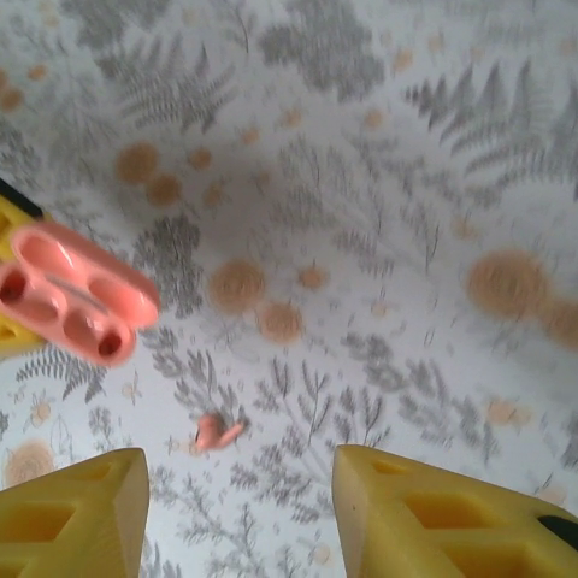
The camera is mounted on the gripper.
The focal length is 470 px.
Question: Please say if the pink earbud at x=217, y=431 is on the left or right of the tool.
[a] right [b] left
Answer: [b]

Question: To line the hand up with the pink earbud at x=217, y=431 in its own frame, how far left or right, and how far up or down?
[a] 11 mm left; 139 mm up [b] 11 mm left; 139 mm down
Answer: [b]

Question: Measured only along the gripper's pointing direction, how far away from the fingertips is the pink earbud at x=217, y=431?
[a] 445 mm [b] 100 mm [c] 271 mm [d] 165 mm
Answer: [d]

